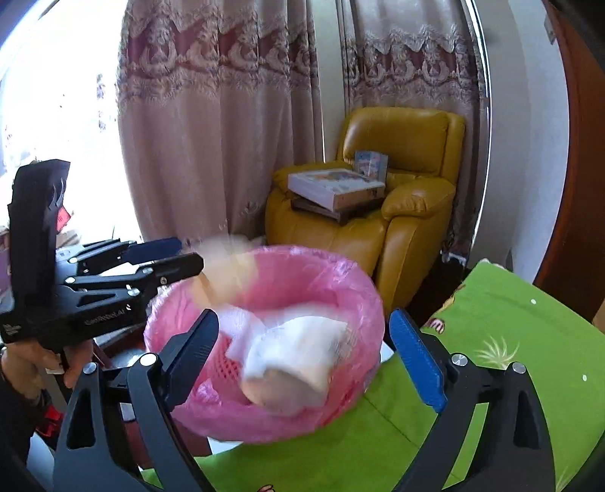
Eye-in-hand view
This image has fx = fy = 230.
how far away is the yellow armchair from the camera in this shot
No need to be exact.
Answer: About 804 mm
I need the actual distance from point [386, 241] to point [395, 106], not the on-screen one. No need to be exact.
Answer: About 1209 mm
